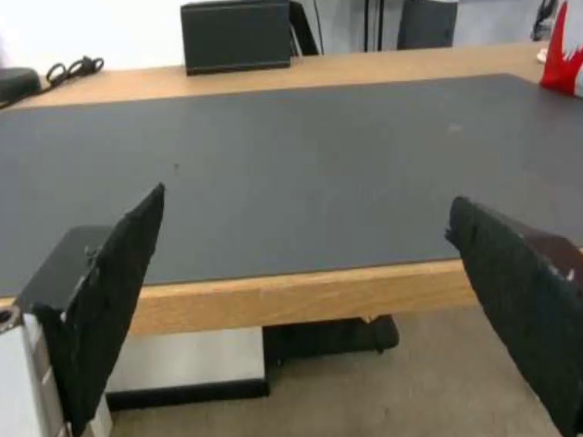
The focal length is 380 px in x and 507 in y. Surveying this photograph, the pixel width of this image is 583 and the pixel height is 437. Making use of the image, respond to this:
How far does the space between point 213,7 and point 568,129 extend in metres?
0.555

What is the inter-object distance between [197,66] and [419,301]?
0.581m

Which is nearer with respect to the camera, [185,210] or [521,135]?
[185,210]

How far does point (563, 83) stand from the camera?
501 mm

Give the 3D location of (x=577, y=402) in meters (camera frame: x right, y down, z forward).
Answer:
(0.061, 0.029, 0.082)

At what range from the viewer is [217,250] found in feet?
0.856

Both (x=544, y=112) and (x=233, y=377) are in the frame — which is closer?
(x=544, y=112)

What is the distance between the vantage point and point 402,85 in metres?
0.568

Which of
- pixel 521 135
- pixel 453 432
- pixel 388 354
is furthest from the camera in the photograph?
pixel 388 354

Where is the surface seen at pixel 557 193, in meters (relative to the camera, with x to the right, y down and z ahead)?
(0.212, -0.015, 0.305)

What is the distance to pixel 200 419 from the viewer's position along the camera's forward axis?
1.133 m

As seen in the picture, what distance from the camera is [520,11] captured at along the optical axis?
10.025 ft

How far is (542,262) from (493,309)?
0.022m

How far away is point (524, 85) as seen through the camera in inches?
21.53

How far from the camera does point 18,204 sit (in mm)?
317

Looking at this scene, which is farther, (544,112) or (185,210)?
(544,112)

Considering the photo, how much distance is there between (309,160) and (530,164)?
20.1cm

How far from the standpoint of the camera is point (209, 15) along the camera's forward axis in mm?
674

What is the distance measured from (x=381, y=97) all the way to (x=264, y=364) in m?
0.834

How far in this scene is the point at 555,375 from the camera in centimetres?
8.8

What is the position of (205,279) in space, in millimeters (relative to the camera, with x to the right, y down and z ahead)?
(-56, 29, 240)

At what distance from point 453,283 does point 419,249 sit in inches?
1.03

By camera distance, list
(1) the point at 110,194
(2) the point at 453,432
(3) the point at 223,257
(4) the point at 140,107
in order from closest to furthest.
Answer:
(3) the point at 223,257 < (1) the point at 110,194 < (4) the point at 140,107 < (2) the point at 453,432
